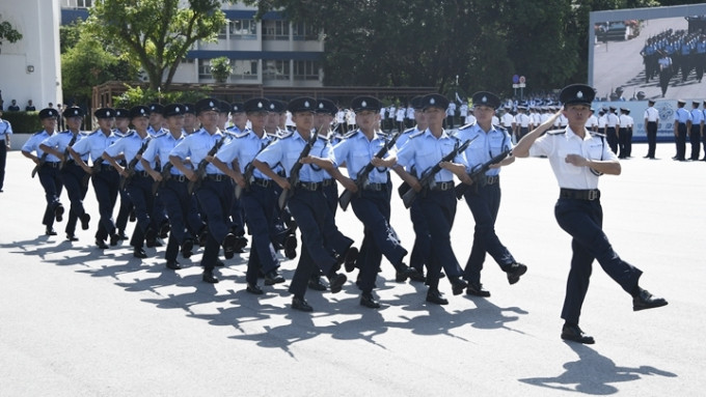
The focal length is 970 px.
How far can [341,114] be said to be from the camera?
4712 cm

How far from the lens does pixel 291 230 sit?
12.0 m

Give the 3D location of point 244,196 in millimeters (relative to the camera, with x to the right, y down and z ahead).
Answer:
(-1125, -22, 10047)

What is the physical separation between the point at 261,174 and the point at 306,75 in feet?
208

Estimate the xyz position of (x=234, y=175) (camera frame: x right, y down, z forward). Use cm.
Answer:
(-121, -23, 989)

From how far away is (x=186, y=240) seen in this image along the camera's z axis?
11250mm

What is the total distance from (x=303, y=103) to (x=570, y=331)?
10.7ft

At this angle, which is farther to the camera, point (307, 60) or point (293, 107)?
point (307, 60)

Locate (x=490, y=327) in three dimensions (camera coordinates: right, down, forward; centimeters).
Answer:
(115, 108, 812)

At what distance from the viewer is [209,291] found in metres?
10.0

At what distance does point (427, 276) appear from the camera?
9445 mm

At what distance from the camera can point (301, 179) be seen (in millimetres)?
8969

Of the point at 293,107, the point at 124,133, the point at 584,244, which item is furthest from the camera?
the point at 124,133

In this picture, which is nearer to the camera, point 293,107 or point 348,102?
point 293,107

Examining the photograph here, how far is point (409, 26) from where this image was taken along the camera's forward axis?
183 feet

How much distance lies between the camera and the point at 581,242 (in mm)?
7516

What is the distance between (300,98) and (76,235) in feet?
22.5

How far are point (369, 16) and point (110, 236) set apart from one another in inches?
1771

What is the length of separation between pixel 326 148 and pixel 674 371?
12.6ft

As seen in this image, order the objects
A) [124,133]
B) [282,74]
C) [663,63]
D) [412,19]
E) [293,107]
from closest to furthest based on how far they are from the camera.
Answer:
[293,107], [124,133], [663,63], [412,19], [282,74]

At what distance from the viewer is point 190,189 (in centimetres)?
1112

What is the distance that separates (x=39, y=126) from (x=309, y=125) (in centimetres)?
3672

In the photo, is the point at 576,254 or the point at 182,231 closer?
the point at 576,254
